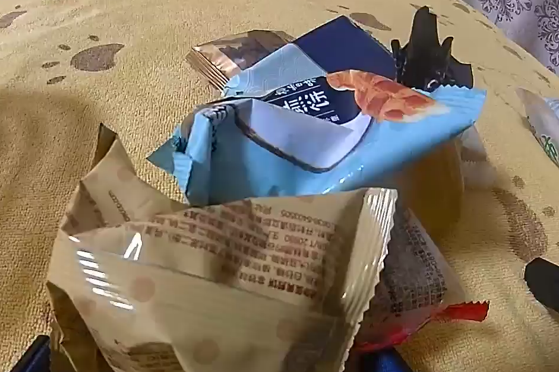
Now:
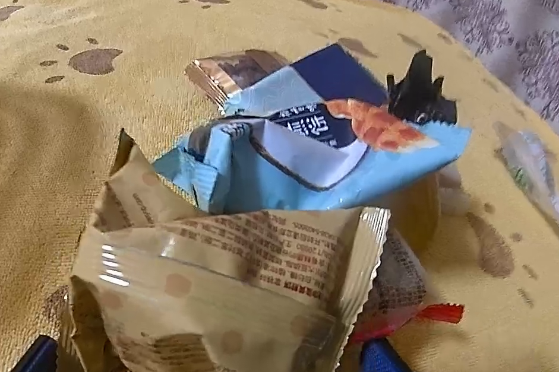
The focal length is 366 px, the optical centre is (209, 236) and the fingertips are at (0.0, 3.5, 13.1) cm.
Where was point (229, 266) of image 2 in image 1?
[201, 265]
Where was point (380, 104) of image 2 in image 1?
[389, 74]
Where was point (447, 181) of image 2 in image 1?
[470, 154]
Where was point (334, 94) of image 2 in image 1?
[339, 67]
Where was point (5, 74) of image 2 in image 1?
[8, 80]
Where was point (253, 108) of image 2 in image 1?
[251, 89]
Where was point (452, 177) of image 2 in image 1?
[476, 149]
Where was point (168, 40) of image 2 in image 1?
[171, 29]
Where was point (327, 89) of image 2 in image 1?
[332, 63]
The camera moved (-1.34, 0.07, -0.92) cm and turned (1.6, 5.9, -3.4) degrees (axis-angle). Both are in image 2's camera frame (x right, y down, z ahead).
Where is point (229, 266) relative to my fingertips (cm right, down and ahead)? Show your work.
Same point in image 1: (201, 265)
Lens distortion: small
Corrected for the turn = (201, 265) rotated by (-1.6, -5.9, 3.4) degrees = (161, 274)
Disparity in x = 161 - 229 = -68 px
Pixels from centre = 161 - 209 = -48 px
Depth = (focal length × move right - pixels from centre × move ahead) / disparity = (366 × (-1.34) - (-48) × (-0.92)) / (-68) = (-490.44 - 44.16) / (-68) = -534.6 / (-68) = 7.9 cm
Right of the camera = (x - centre x) × depth / focal length = (229 - 209) × 7.9 / 366 = 0.4 cm
Down from the camera = (y - centre y) × depth / focal length = (266 - 236) × 7.9 / 366 = 0.6 cm
From the fingertips = (right, down, depth) - fingertips = (0.4, 0.6, 7.9) - (0.0, 3.5, 13.1) = (0.4, -2.9, -5.2) cm
Would the fingertips close on that exact spot? no
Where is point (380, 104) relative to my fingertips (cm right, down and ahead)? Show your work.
Same point in image 1: (389, 74)
Lens distortion: too large to triangulate
Depth by eye ≈ 20.3 cm
Right of the camera ≈ 10.9 cm
Down from the camera ≈ -8.4 cm
From the fingertips = (right, down, depth) - fingertips = (10.9, -8.4, 20.3) - (0.0, 3.5, 13.1) = (10.9, -11.9, 7.2) cm
Would the fingertips close on that exact spot? no
